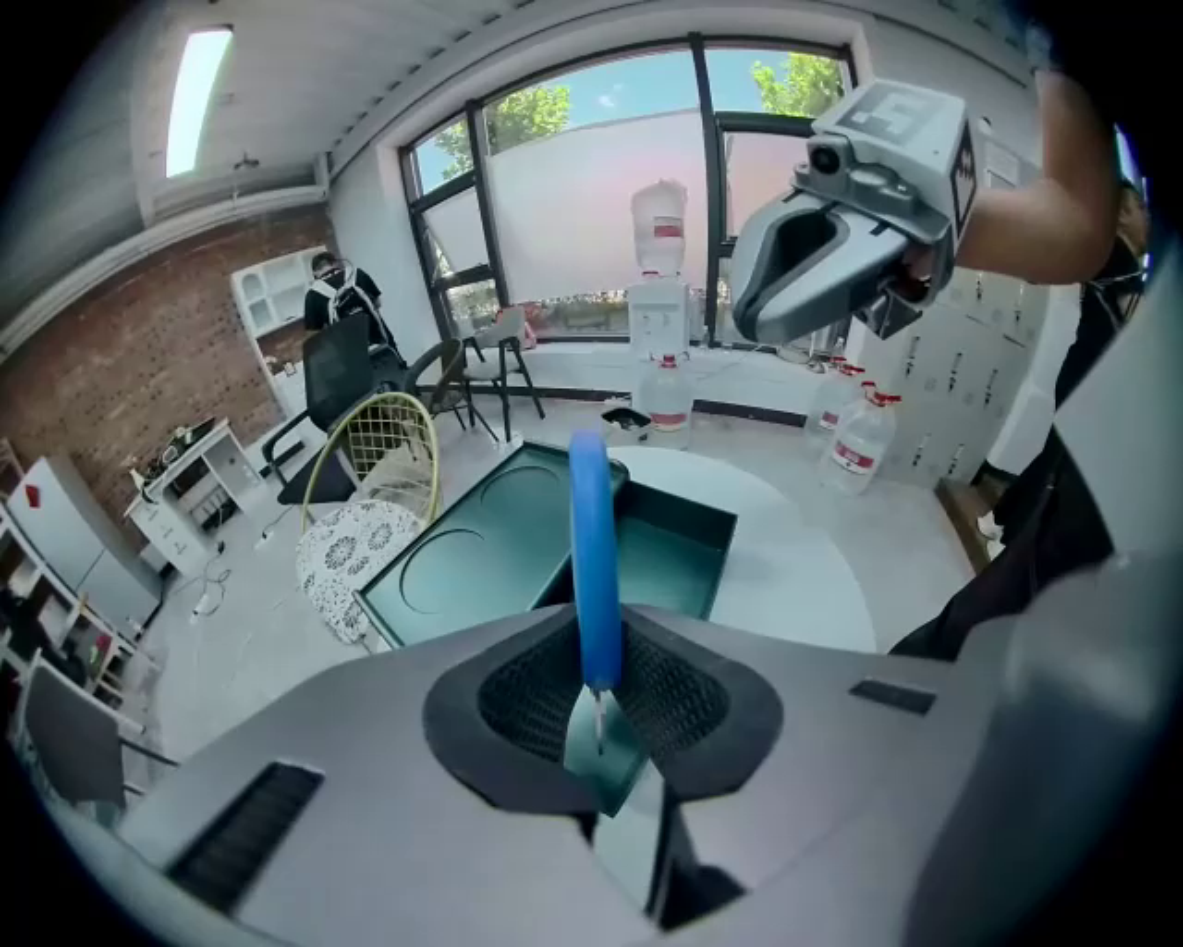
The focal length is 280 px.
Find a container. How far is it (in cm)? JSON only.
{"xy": [668, 393], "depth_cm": 157.1}
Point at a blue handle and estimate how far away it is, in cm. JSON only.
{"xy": [601, 663], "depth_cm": 7.6}
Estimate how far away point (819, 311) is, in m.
0.102
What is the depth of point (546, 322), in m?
2.685
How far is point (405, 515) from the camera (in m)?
0.673
